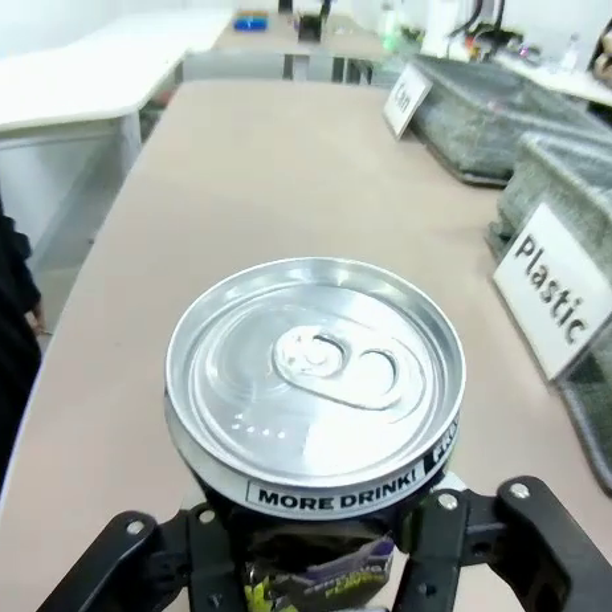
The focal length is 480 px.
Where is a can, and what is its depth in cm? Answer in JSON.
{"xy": [317, 370], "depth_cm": 9.7}
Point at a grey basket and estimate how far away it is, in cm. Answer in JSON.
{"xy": [478, 106], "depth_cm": 42.8}
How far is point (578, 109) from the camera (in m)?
0.529
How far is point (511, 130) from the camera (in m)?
0.433
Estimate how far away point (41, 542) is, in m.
0.192
